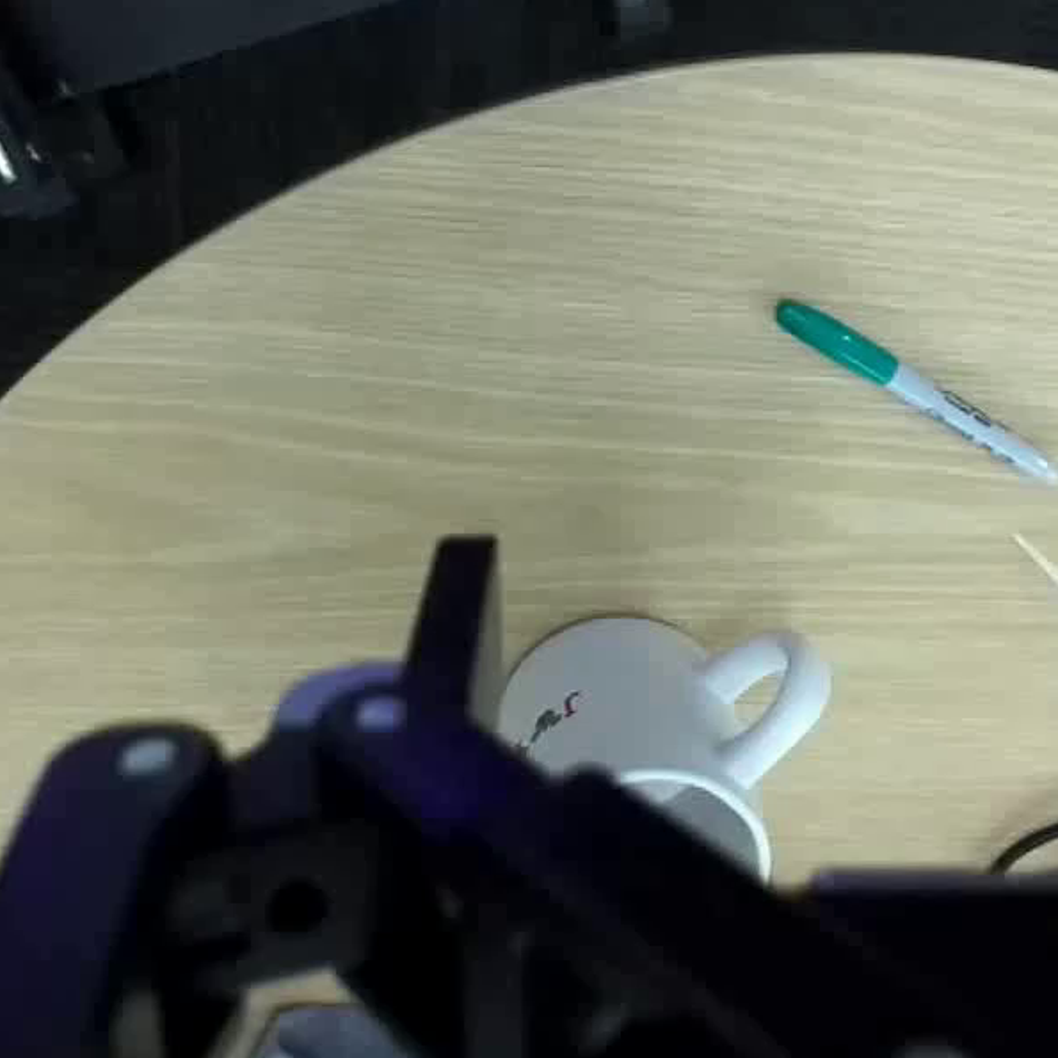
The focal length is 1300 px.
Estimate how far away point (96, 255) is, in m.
1.26
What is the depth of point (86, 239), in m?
1.25
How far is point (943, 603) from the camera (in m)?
0.55
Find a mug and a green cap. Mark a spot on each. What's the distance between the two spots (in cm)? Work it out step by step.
Mug: pixel (619, 697), depth ≈ 47.1 cm
Green cap: pixel (809, 324), depth ≈ 49.4 cm
Difference across the image ≈ 15.5 cm
Depth difference = 49.4 - 47.1 = 2.3 cm
Straight-line distance = sqrt(difference across the image^2 + depth difference^2) = sqrt(15.5^2 + 2.3^2) = 15.7 cm
